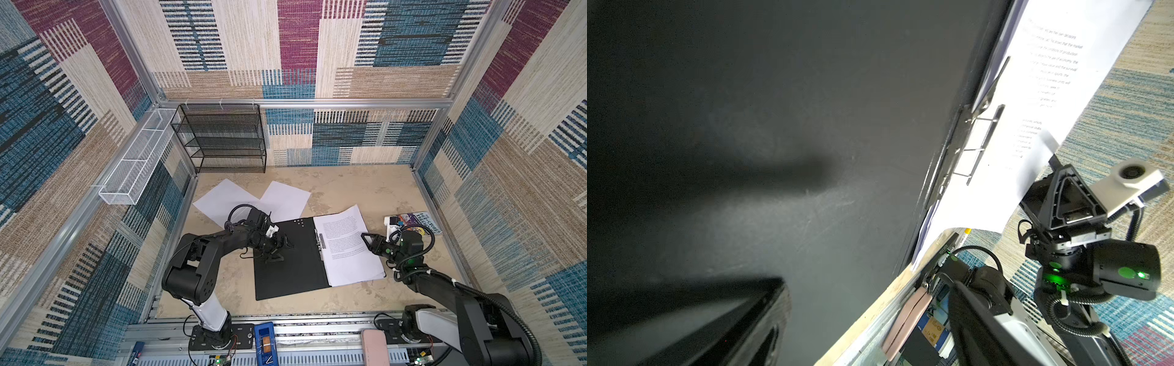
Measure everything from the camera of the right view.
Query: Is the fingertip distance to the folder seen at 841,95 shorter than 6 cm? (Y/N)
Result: N
